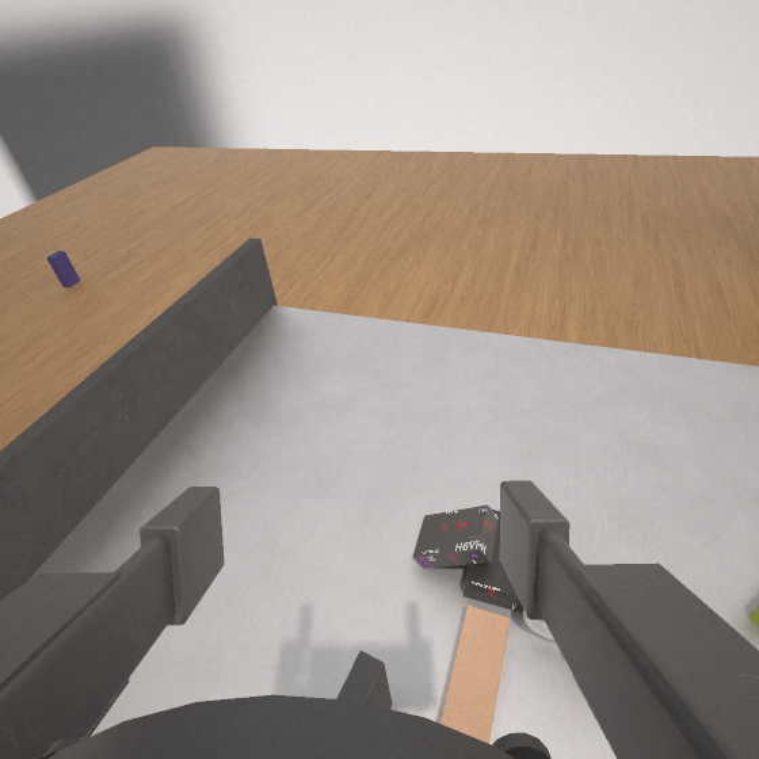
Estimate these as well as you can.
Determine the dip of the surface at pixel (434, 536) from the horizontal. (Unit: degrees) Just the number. 34
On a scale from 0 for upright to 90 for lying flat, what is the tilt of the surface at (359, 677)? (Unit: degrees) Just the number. 90
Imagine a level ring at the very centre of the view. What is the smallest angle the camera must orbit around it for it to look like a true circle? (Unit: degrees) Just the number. 49
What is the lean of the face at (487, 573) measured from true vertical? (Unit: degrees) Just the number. 90
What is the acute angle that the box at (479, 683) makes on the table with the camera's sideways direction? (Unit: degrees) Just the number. 69
